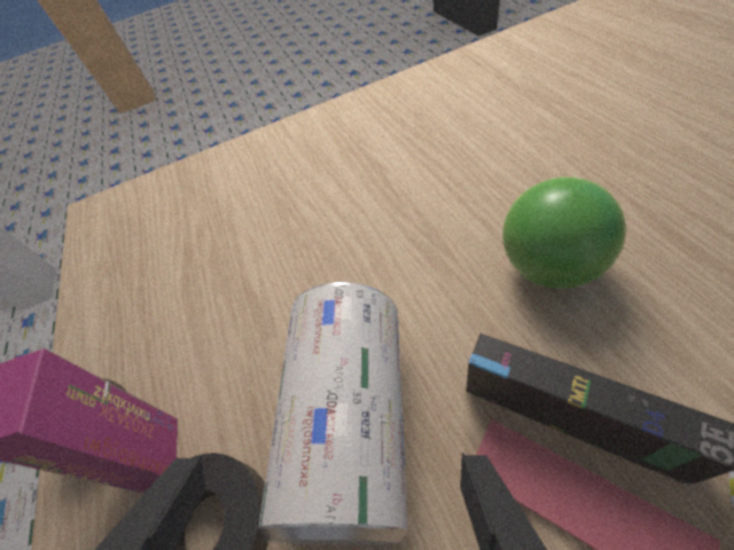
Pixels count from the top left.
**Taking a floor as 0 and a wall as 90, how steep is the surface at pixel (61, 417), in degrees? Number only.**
90

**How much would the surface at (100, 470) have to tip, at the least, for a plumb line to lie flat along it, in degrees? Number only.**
0

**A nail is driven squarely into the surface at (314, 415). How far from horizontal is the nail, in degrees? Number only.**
84

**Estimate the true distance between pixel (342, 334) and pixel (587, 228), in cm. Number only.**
15

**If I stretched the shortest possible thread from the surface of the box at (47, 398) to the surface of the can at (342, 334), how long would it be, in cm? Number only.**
7

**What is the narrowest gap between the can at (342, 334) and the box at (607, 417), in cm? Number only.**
4

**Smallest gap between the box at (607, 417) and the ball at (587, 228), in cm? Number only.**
6

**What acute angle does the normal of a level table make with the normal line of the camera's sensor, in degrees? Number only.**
38

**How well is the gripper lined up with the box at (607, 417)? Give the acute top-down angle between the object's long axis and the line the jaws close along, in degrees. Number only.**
29

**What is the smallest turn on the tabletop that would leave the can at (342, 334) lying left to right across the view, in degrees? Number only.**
89

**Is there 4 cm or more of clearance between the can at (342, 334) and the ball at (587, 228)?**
Yes

